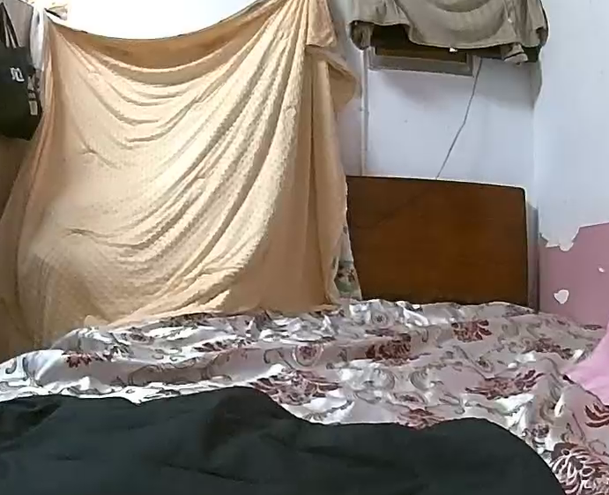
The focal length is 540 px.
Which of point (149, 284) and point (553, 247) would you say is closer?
point (149, 284)

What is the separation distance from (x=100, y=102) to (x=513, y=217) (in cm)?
156.8

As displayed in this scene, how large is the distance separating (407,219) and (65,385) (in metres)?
1.471

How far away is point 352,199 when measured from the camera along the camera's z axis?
200.7cm

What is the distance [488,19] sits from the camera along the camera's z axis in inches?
76.48

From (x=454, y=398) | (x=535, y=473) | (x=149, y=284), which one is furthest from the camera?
(x=149, y=284)

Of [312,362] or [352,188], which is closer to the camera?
[312,362]

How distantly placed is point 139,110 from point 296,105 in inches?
21.77

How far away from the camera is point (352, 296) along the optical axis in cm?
194.3

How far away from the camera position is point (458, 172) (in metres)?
2.059

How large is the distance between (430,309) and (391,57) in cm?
102.7

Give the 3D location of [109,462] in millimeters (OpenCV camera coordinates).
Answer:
(-120, 128, 299)

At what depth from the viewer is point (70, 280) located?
4.801 ft

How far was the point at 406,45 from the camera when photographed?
6.702 feet

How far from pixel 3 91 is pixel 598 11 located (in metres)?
1.813

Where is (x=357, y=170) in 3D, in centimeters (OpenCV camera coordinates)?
(20.4, -30.2, 210.1)

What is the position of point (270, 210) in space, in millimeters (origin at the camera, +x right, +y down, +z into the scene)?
(-106, -118, 1719)

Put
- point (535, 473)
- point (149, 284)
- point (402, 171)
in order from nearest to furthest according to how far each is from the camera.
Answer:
1. point (535, 473)
2. point (149, 284)
3. point (402, 171)

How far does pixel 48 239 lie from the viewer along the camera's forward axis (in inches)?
59.61

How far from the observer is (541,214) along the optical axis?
6.545ft

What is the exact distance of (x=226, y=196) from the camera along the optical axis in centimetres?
172.1

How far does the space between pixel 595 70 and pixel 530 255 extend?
79.9 cm

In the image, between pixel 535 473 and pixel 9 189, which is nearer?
pixel 535 473
